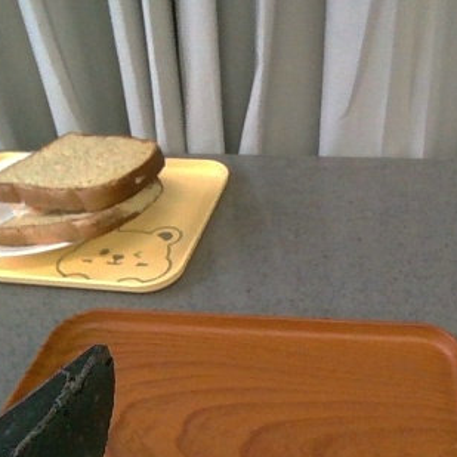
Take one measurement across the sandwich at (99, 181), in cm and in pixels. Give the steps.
Real size ≈ 14.0 cm
Endpoints: (7, 202), (162, 168)
Size in pixels = √((162 − 7)² + (202 − 168)²) = 159 px
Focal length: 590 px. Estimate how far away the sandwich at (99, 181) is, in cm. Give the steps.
Depth = focal length × real size / size in pixels = 590 × 14.0 / 159 = 51.9 cm
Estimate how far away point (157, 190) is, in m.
0.557
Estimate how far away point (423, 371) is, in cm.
41.7
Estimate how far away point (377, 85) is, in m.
0.629
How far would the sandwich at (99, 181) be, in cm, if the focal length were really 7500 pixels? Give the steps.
Depth = focal length × real size / size in pixels = 7500 × 14.0 / 159 = 660.4 cm
